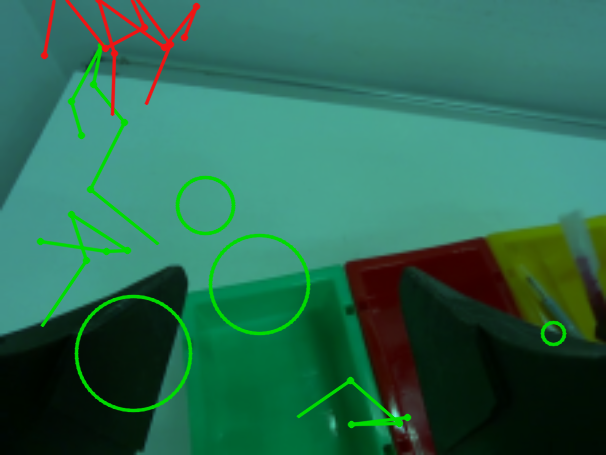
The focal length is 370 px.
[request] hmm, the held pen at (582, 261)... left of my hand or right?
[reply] It's right for the held pen at (582, 261).
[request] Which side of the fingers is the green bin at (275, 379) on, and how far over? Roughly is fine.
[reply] Maybe 2 cm to the left.
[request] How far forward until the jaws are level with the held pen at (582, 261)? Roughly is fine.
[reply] That'd be 6 cm.
